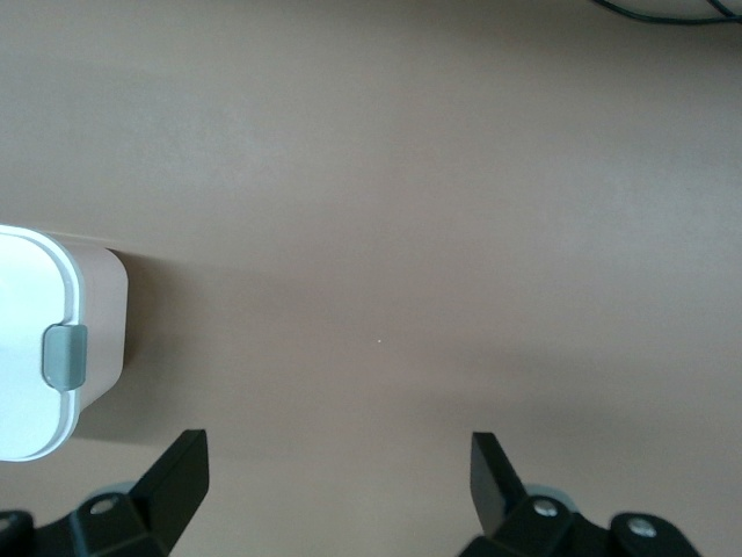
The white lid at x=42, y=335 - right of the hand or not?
Nope.
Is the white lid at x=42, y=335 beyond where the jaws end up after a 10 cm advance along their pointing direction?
Yep.
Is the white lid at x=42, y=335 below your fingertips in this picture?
Nope.
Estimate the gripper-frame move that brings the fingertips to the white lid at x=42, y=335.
30.7 cm to the left, 2.5 cm down, 26.8 cm forward.
